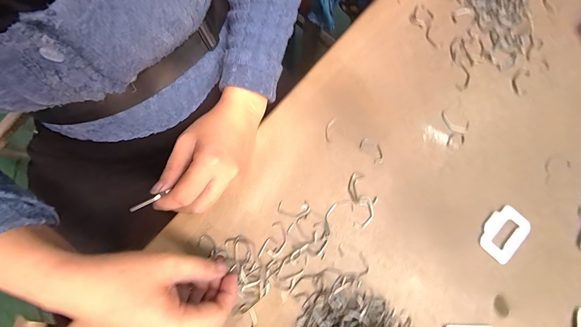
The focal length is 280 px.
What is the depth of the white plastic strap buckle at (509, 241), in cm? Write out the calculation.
Endpoints: (518, 211), (487, 253)
Real size ≈ 5.6 cm
Size in pixels = √((518 - 487)² + (253 - 211)²) = 52 px
Depth = focal length × real size / size in pixels = 280 × 5.6 / 52 = 30.2 cm
